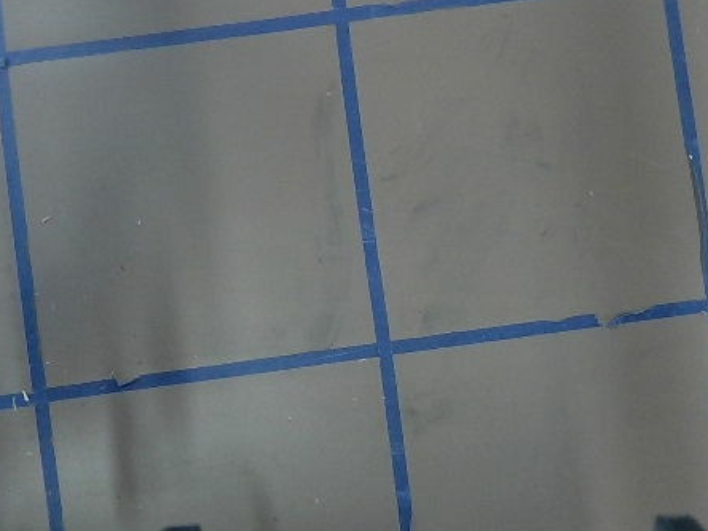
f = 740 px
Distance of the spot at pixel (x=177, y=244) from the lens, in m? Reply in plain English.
The depth of the spot at pixel (x=177, y=244) is 0.524 m.
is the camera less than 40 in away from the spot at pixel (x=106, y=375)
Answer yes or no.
yes
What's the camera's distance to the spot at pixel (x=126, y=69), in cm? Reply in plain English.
The depth of the spot at pixel (x=126, y=69) is 52.5 cm.
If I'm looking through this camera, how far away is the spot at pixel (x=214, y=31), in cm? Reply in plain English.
The camera sees the spot at pixel (x=214, y=31) at a depth of 52.6 cm.
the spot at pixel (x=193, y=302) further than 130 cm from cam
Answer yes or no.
no
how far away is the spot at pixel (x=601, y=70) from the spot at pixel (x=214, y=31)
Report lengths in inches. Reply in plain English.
The distance from the spot at pixel (x=214, y=31) to the spot at pixel (x=601, y=70) is 10.9 in.
